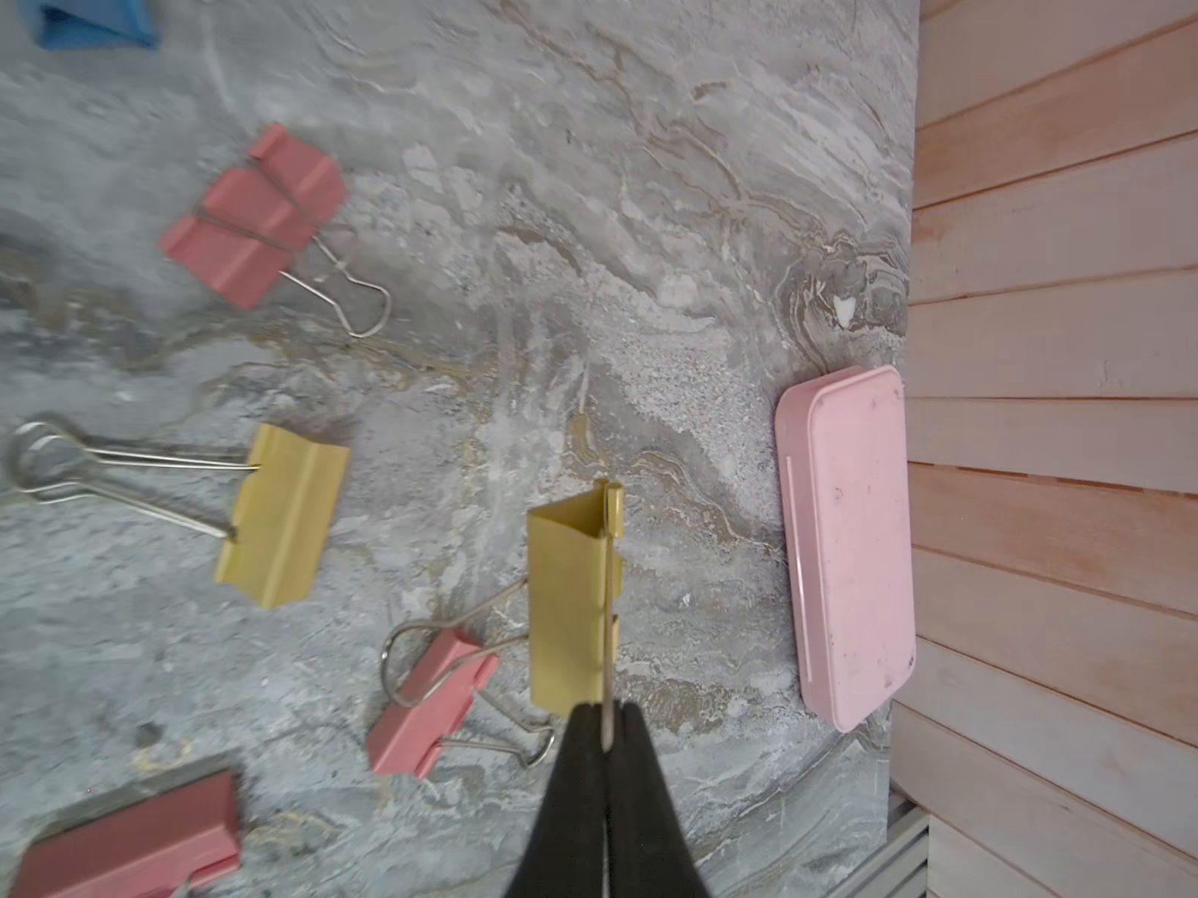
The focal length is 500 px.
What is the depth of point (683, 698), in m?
0.28
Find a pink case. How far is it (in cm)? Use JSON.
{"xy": [850, 544], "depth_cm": 29.3}
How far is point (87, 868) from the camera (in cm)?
14.8
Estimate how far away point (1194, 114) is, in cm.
26.6
